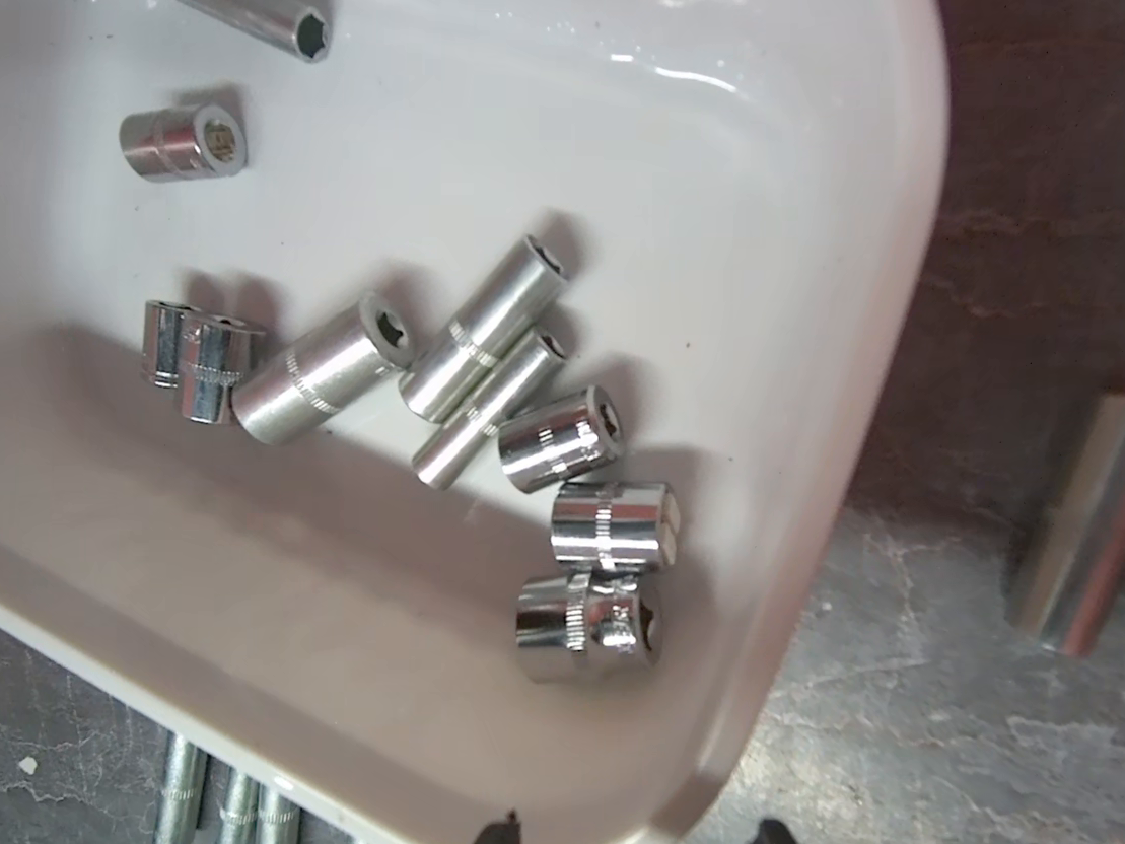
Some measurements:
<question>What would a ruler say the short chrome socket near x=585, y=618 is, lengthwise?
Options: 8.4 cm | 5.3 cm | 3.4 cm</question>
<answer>3.4 cm</answer>
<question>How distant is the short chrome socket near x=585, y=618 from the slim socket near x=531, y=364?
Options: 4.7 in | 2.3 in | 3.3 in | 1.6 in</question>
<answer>2.3 in</answer>
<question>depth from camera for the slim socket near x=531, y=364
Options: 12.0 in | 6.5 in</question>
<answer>6.5 in</answer>
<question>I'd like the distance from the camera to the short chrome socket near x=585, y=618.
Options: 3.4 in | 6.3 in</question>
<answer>6.3 in</answer>
